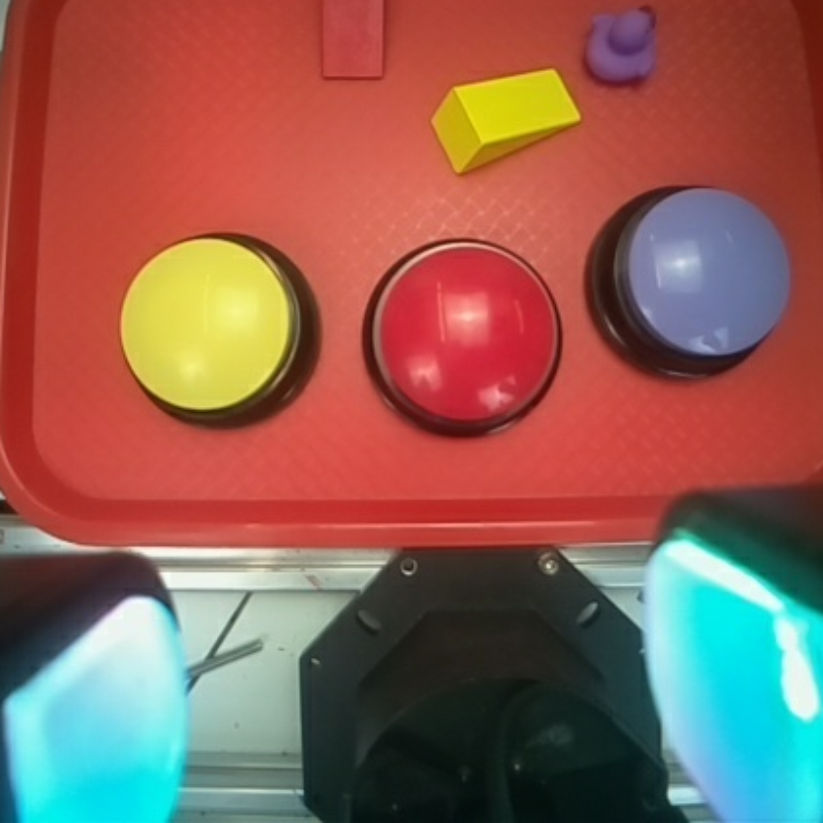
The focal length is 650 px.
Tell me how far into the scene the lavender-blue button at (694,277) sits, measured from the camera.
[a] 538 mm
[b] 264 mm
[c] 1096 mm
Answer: [b] 264 mm
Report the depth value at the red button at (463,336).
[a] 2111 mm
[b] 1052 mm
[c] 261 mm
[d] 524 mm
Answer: [c] 261 mm
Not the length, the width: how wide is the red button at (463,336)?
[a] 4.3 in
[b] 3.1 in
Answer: [b] 3.1 in
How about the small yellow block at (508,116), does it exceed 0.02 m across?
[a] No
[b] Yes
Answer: [b] Yes
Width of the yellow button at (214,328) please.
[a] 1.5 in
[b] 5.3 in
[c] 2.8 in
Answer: [c] 2.8 in
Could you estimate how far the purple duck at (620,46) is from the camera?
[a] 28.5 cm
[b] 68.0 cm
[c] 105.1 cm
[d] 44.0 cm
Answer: [a] 28.5 cm
